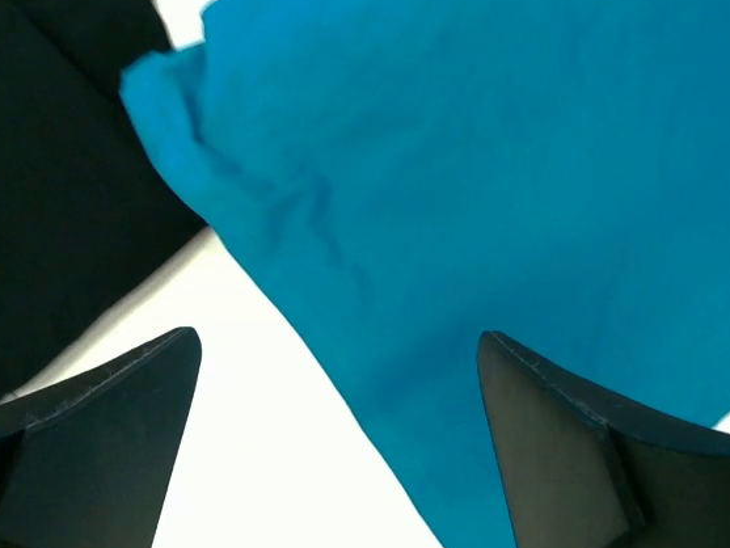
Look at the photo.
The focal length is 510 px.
Which of these two is further from the camera: the spot at (505, 354), the spot at (492, 517)?
Options: the spot at (505, 354) | the spot at (492, 517)
the spot at (492, 517)
Please give distance of the spot at (19, 493) from the spot at (598, 430).
Options: 241 mm | 143 mm | 84 mm | 50 mm
84 mm
From the viewpoint of this shot, is the spot at (19, 493) under 100 mm away?
Options: No | Yes
Yes
